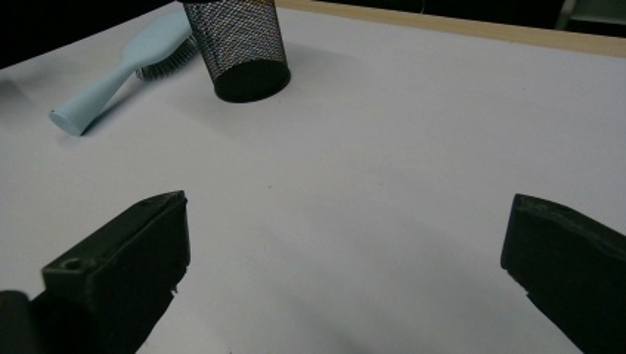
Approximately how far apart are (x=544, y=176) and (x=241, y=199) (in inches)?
7.83

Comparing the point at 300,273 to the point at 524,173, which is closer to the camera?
the point at 300,273

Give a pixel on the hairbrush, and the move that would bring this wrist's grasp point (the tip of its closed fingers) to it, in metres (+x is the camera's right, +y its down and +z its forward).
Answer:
[121,70], offset (-0.222, -0.126, 0.244)

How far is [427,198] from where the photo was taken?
0.203 m

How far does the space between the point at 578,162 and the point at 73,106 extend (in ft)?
1.385

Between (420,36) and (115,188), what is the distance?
13.84 inches

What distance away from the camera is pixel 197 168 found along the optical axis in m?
0.260

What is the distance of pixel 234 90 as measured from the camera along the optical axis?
1.034ft

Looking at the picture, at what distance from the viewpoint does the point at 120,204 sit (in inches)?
9.60

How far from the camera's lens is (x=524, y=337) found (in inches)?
5.53

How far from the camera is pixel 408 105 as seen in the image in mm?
278

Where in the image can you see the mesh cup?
[241, 47]

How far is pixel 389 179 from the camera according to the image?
0.220 metres

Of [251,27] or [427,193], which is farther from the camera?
[251,27]

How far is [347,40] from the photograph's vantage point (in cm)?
39.0

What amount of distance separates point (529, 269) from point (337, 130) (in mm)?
205

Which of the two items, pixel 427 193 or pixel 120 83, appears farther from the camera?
pixel 120 83

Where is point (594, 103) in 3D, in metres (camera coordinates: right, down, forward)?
(0.214, -0.056, 0.242)

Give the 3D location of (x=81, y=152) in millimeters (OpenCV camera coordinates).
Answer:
(-218, -23, 302)
